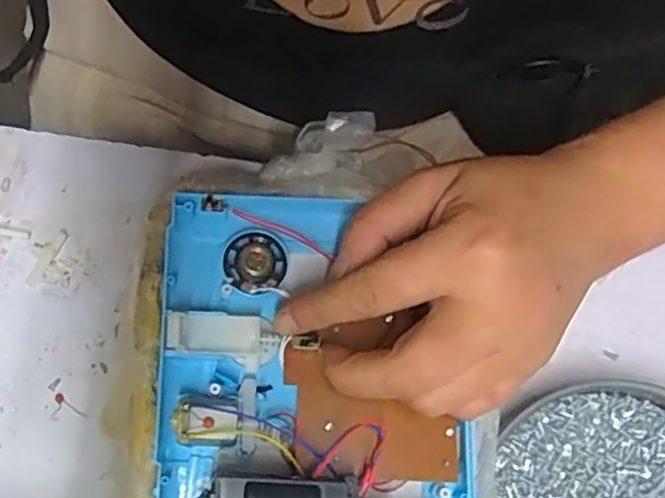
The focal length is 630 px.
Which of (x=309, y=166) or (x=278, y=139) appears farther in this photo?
(x=278, y=139)

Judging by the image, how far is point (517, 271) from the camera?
9.50 inches

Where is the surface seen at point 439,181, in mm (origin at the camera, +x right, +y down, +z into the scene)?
(40, -26, 269)

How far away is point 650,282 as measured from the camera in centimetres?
35.5

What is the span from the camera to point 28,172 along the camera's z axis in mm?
308

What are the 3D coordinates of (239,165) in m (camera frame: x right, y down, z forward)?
(-0.051, -0.043, 0.333)

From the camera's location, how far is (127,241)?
1.011 ft

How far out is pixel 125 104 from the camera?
0.395 m

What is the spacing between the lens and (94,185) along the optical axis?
1.030 ft

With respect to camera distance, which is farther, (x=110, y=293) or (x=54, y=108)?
(x=54, y=108)

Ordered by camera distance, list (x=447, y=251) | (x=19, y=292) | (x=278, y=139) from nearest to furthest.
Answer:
(x=447, y=251) → (x=19, y=292) → (x=278, y=139)

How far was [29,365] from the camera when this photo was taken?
28.1 cm

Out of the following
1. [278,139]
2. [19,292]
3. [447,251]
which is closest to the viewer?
[447,251]

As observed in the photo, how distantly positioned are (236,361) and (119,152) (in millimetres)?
133

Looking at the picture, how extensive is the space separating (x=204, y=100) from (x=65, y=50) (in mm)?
109

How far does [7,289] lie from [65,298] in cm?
2.9

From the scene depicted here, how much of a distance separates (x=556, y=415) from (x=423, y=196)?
130 mm

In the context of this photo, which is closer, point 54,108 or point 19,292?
point 19,292

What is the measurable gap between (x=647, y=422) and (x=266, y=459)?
7.12 inches

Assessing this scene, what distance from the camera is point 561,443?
0.311m

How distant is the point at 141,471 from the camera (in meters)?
0.243

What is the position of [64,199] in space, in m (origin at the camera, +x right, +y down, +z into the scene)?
(-0.139, -0.026, 0.309)

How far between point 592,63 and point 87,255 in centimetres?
29.4
